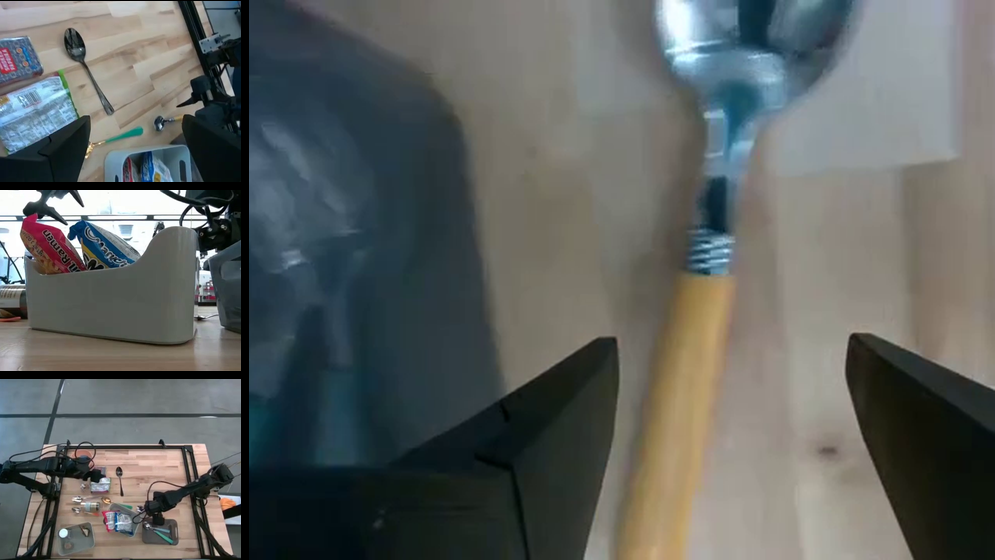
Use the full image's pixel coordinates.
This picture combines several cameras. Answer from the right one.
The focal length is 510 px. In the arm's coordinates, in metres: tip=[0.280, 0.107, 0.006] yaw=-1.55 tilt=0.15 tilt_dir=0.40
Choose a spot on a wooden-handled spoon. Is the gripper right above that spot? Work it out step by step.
Wooden-handled spoon: at (697, 374)
Where the gripper would land: (742, 337)
Gap right in the picture: about -0.010 m
Gap up in the picture: about -0.006 m
Picture right, in the arm's axes = (cos(yaw), sin(yaw)) = (cos(-1.55), sin(-1.55)) = (0.021, -1.000)
Picture up, in the arm's axes = (-sin(yaw), cos(yaw)) = (1.000, 0.021)
Move = gap right * picture right + gap up * picture up = -0.010 * (0.021, -1.000) + (-0.006) * (1.000, 0.021) = (-0.006, 0.010) m
Goal = tip + move = (0.280, 0.107) + (-0.006, 0.010) = (0.274, 0.117) m
Length of the move = sqrt((-0.006)^2 + 0.010^2) = 0.012 m
Lined up (within 0.02 m)? 0.012 < 0.02, so yes
